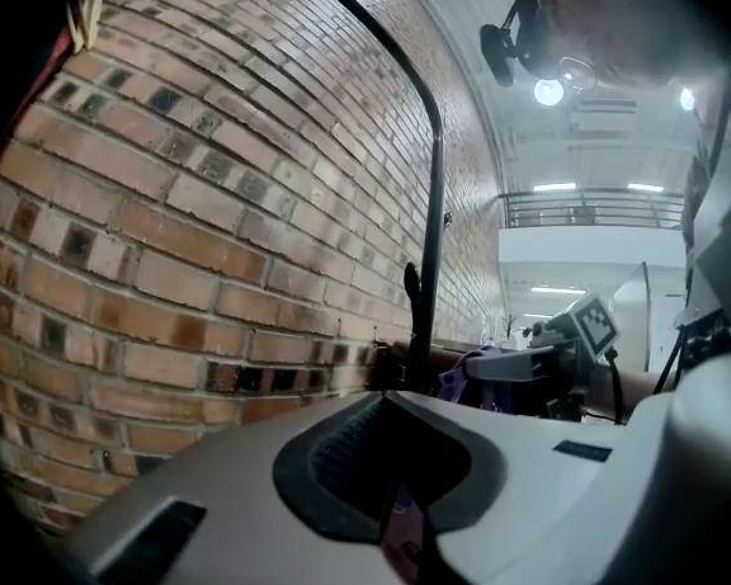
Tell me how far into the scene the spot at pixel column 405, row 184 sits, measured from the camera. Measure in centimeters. I'd estimate 60.7 cm.
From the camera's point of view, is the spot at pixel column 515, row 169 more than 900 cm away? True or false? False
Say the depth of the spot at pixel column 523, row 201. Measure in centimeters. 297.7 cm or so.
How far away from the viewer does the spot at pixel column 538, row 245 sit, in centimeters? I'd estimate 250.1 cm.
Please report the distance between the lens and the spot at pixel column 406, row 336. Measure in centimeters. 64.5 cm.
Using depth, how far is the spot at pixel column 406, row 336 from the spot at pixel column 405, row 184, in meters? My estimate is 0.534 m.
